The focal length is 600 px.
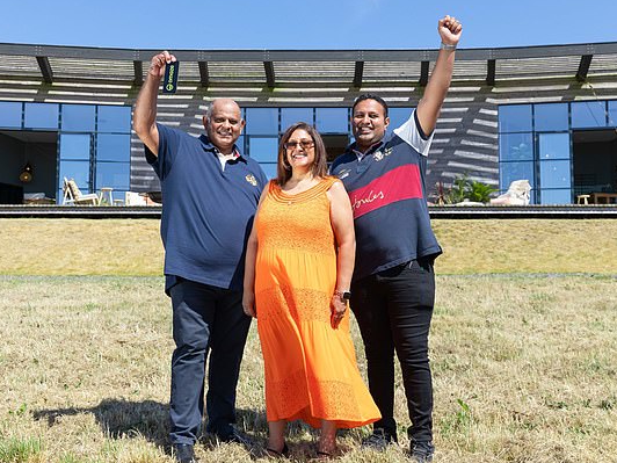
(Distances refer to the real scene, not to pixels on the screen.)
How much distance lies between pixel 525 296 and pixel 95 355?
604 cm

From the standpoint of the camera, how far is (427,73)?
21005 mm

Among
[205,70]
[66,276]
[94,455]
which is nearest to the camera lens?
[94,455]

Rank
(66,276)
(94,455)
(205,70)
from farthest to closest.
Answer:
(205,70)
(66,276)
(94,455)

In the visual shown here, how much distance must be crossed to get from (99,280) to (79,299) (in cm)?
249

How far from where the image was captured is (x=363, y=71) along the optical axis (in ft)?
70.2

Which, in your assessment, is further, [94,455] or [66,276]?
[66,276]

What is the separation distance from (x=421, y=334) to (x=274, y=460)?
37.0 inches

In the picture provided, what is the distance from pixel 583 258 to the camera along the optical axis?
42.3ft

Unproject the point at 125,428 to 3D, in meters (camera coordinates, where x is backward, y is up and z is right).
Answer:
(-3.47, -1.14, -1.06)

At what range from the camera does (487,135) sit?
21616mm

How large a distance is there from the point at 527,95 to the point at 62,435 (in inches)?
844

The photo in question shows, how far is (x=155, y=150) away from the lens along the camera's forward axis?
3.27m

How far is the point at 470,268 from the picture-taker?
41.0 feet

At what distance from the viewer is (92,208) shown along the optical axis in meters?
17.0

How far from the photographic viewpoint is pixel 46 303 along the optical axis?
8.18 metres

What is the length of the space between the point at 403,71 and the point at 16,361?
731 inches

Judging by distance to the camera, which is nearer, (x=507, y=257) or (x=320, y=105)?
(x=507, y=257)

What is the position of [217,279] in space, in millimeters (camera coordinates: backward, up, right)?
(-3138, -248, -475)

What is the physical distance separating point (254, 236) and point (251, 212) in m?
0.24

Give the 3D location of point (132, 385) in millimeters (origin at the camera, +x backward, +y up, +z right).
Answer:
(-4435, -1140, -1299)

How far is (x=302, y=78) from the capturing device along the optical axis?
21806 millimetres

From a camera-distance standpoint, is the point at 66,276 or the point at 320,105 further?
the point at 320,105
